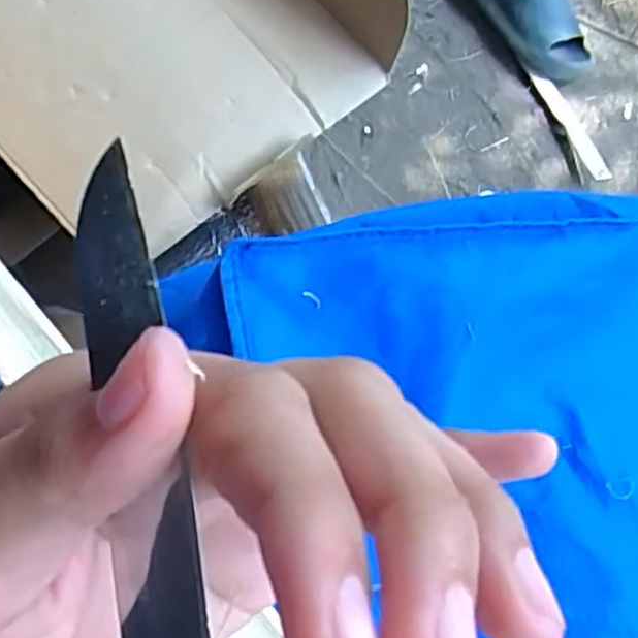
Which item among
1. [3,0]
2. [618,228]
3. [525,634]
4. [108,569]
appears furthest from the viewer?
[3,0]

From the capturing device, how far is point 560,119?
3.860 feet

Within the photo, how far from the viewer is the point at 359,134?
45.76 inches

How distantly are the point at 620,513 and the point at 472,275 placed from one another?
13.5cm

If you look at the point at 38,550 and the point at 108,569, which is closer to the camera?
the point at 38,550

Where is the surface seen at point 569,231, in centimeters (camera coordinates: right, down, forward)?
(12.1, -4.2, 36.7)

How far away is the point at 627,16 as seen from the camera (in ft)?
4.251

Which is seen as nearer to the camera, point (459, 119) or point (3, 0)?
point (3, 0)

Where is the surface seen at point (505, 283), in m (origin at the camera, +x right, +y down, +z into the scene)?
(0.087, -0.017, 0.355)

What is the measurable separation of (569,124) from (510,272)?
0.920 metres

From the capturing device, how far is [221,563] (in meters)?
0.150

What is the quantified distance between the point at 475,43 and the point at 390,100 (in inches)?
7.04

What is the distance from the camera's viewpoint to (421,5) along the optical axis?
1.265m

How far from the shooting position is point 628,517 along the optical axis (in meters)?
0.361

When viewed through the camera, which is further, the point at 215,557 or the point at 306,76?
the point at 306,76

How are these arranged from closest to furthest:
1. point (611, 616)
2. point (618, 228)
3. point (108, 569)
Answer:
point (108, 569) → point (611, 616) → point (618, 228)

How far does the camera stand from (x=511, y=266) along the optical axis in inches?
13.99

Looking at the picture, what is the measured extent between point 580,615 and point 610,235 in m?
0.180

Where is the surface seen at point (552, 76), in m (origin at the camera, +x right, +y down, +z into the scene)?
(0.374, -0.387, 1.214)

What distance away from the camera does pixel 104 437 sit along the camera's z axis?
10.2 cm

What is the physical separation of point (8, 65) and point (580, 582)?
0.450 metres

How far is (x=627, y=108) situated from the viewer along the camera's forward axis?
1227mm

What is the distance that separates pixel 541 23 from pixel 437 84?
0.616 feet
